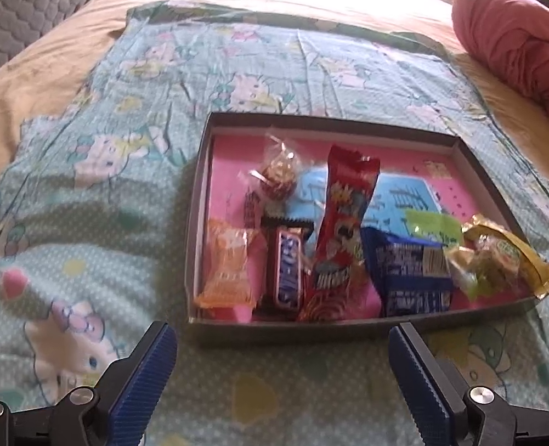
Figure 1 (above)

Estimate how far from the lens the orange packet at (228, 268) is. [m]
0.216 m.
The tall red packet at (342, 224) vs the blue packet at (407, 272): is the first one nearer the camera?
Yes.
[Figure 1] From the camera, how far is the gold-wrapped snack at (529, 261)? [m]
0.230 m.
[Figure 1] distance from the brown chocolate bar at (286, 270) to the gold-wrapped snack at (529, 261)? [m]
0.211 m.
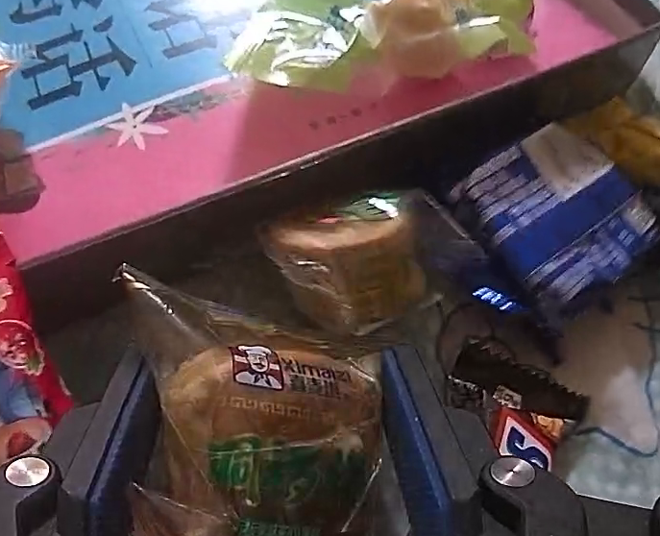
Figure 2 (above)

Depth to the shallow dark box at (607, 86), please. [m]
0.195 m.
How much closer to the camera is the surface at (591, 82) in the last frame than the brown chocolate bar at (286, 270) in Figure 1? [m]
0.041 m.
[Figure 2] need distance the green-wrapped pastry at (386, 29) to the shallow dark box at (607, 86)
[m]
0.088 m.
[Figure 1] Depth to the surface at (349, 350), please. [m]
0.212 m.
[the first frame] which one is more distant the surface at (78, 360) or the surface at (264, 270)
The surface at (264, 270).
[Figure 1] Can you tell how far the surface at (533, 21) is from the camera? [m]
0.512 m.
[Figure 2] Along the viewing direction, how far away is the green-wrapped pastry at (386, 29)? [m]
0.175 m.
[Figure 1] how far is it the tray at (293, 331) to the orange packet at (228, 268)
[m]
0.058 m.
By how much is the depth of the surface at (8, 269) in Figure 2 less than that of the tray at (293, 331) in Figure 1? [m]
0.082 m.
